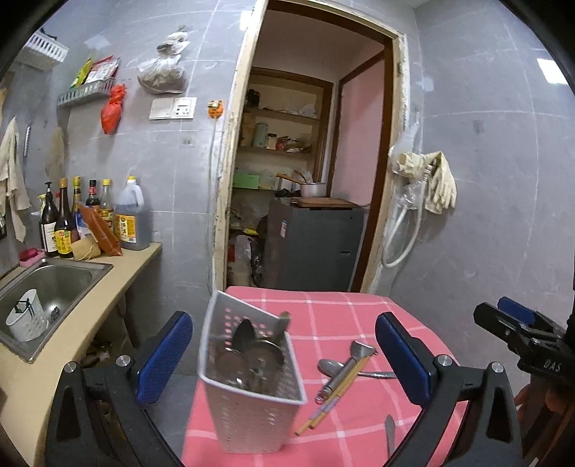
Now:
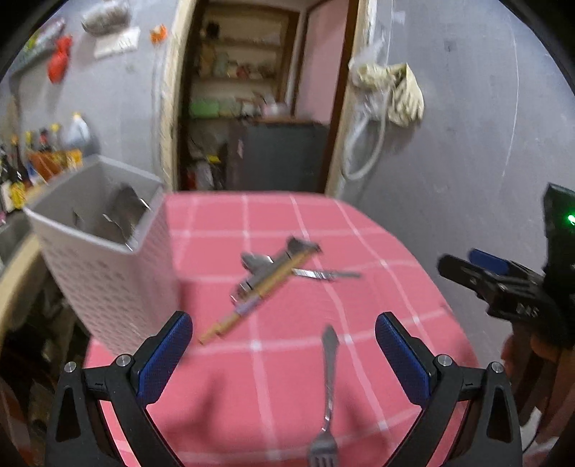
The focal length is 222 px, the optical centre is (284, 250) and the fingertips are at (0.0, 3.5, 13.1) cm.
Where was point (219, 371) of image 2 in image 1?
[317, 454]
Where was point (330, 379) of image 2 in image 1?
[391, 451]
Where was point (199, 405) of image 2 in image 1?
out of view
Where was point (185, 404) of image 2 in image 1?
out of view
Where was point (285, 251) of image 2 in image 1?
[352, 356]
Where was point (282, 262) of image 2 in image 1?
[350, 366]
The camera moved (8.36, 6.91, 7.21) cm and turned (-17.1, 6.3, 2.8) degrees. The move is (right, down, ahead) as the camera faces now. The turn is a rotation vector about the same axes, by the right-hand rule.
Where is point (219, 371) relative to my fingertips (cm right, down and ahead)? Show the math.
Match in image 1: (317, 454)
Lens distortion: too large to triangulate
Depth ~ 17.3 cm
Right of the camera ~ -5.9 cm
Down from the camera ~ 11.0 cm
From the fingertips = (right, down, depth) - fingertips = (-5.9, 11.0, 17.3) - (0.0, 3.5, 13.1) = (-5.9, 7.5, 4.2) cm
Between the fingers? no
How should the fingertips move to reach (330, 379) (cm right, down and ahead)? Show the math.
Match in image 1: (391, 451)
Lens distortion: too large to triangulate
Depth ~ 18.1 cm
Right of the camera ~ 4.4 cm
Down from the camera ~ 12.2 cm
From the fingertips = (right, down, depth) - fingertips = (4.4, 12.2, 18.1) - (0.0, 3.5, 13.1) = (4.4, 8.7, 5.0) cm
Between the fingers? no
